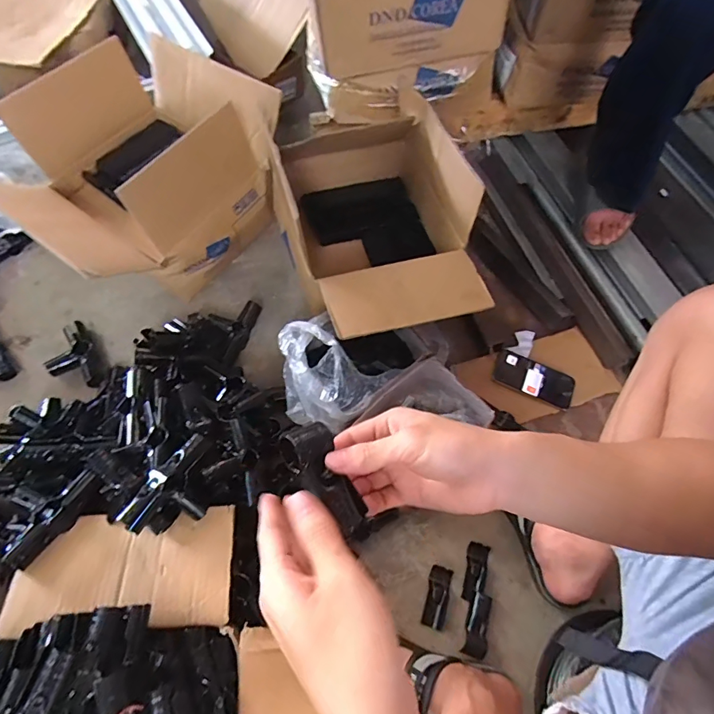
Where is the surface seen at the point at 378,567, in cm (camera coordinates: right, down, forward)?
(3.4, 32.8, 69.2)

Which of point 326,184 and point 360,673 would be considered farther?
point 326,184

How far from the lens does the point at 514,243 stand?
967 millimetres

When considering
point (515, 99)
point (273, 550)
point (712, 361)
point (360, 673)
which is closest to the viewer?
point (360, 673)

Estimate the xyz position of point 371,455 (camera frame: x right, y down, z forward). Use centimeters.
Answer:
(1.0, 7.1, 31.8)

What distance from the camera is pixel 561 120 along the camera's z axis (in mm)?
1009

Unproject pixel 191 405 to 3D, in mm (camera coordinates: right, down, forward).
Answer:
(-232, 69, 620)

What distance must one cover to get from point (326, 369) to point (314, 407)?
0.227ft

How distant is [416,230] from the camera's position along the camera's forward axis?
0.959 metres

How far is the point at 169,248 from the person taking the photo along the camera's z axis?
0.783m

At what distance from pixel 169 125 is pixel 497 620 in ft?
3.743

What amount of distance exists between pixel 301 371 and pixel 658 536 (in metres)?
0.496

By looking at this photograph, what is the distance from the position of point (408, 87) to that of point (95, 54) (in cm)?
60.5

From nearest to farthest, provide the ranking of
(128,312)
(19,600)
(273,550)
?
1. (273,550)
2. (19,600)
3. (128,312)

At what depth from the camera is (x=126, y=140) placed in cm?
95.1

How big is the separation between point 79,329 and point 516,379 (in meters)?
0.826

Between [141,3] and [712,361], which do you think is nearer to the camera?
[712,361]

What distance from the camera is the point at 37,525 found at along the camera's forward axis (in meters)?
0.555

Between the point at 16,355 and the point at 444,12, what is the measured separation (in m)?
0.979

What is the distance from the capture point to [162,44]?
87.1 cm

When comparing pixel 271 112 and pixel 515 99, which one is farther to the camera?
pixel 515 99

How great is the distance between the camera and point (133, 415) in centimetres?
64.0

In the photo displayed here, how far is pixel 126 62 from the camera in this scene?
88.8 centimetres
